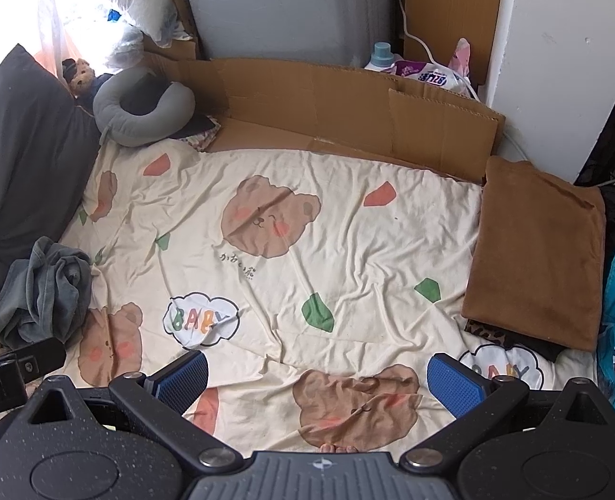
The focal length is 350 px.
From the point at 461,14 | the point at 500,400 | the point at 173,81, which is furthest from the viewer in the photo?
the point at 173,81

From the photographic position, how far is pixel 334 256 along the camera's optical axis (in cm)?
70.0

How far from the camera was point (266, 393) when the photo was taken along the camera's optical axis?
1.834 ft

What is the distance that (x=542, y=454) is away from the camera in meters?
0.05

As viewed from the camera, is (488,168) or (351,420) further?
(488,168)

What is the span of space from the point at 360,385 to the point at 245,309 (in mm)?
259

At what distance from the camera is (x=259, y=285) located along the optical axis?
687mm

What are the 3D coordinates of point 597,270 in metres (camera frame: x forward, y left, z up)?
(0.495, -0.538, -0.027)

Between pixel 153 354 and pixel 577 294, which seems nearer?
pixel 577 294

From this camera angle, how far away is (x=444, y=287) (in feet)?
2.06

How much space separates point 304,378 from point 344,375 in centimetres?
6.7

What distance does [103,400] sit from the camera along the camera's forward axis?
0.08 meters

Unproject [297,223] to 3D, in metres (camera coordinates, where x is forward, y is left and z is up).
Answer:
(0.755, 0.022, 0.056)

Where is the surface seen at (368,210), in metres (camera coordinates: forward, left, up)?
(0.748, -0.129, 0.084)

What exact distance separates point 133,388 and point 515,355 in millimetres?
628

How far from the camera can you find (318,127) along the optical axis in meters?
0.89

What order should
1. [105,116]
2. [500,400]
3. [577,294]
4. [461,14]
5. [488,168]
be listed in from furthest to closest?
[105,116] > [461,14] > [488,168] > [577,294] > [500,400]

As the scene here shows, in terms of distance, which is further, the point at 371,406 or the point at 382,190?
the point at 382,190

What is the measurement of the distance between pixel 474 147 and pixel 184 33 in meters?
0.80

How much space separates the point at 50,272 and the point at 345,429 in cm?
69.8

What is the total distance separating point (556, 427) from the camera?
56 millimetres

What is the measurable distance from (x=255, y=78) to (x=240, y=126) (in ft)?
0.58

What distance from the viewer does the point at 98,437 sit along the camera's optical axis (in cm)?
5.7
